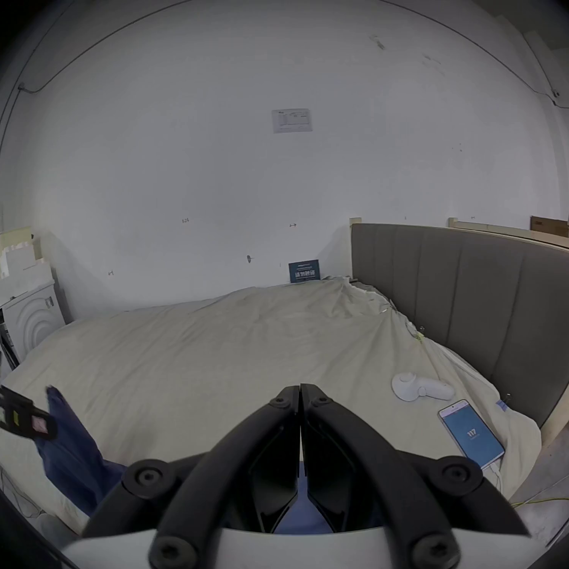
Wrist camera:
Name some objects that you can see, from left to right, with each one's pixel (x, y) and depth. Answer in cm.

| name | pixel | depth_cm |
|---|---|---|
| white paper notice | [284, 121] | 96.6 |
| dark blue sign | [299, 272] | 125.0 |
| white handheld device | [407, 387] | 36.7 |

